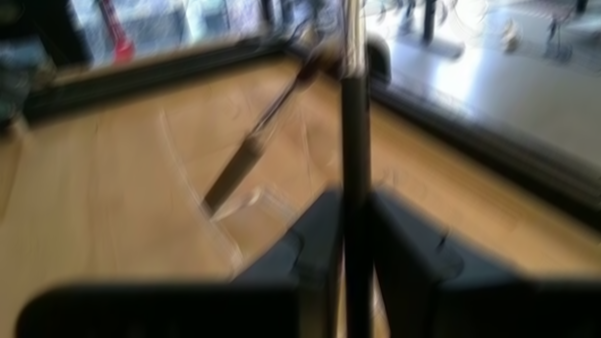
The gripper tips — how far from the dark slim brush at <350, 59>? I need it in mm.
About 41 millimeters
